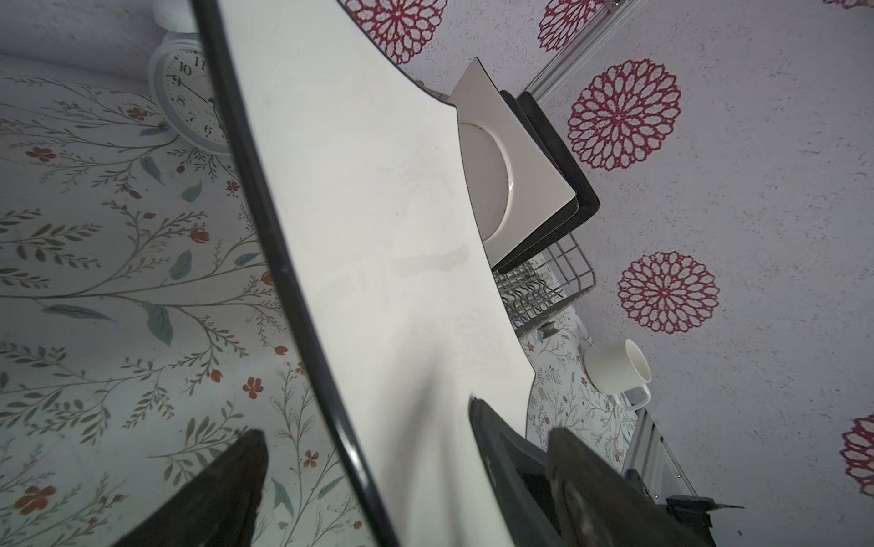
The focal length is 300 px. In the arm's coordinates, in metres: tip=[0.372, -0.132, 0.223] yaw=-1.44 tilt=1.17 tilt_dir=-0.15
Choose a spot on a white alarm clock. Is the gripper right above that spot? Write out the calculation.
White alarm clock: at (180, 84)
Going straight down, the gripper lands at: (253, 482)
Error right in the image ≈ -0.162 m
Error up in the image ≈ 0.300 m
Image right, in the arm's axes = (cos(yaw), sin(yaw)) = (cos(-1.44), sin(-1.44)) = (0.130, -0.991)
Image up, in the arm's axes = (-sin(yaw), cos(yaw)) = (0.991, 0.130)
Move = error right · image right + error up · image up = -0.162 · (0.130, -0.991) + 0.300 · (0.991, 0.130) = (0.276, 0.200) m
Goal = tip + move = (0.372, -0.132) + (0.276, 0.200) = (0.648, 0.068) m
Length of the move = √(0.276² + 0.200²) = 0.341 m
Lined up (within 0.02 m)? 0.341 ≥ 0.02, so no
